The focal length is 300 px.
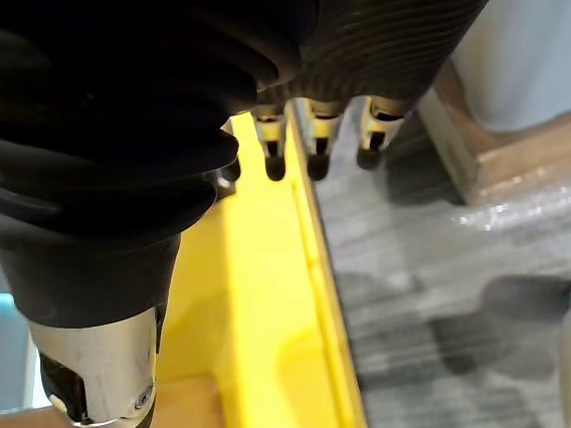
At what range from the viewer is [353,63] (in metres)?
0.081

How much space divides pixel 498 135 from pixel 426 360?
37.7cm

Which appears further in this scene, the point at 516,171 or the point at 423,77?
the point at 516,171

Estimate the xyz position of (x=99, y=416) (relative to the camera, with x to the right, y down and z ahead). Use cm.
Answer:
(-4.0, 4.3, 6.4)

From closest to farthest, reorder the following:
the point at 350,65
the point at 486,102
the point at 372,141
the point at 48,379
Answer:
the point at 48,379
the point at 350,65
the point at 372,141
the point at 486,102

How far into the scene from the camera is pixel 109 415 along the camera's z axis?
0.065 metres

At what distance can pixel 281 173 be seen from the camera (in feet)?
0.605

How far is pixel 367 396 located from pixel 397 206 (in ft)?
1.170

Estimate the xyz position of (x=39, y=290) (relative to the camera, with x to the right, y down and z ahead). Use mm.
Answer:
(-43, 13, 52)

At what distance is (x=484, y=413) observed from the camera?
47.1 centimetres

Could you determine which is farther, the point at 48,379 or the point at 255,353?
the point at 255,353

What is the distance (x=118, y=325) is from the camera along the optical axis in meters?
0.062

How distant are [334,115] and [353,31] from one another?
0.166ft

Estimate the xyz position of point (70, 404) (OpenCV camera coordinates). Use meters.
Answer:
(-0.043, 0.039, 0.060)

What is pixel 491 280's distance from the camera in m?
0.511

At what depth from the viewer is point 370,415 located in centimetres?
53.6

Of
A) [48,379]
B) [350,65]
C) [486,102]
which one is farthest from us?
[486,102]

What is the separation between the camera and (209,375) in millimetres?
450

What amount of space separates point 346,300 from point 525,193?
0.363 meters

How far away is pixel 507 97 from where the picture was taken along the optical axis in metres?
0.299

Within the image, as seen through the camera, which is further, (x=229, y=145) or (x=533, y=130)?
(x=533, y=130)

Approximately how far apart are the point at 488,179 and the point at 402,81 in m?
0.461

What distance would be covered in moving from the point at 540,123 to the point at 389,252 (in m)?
0.314
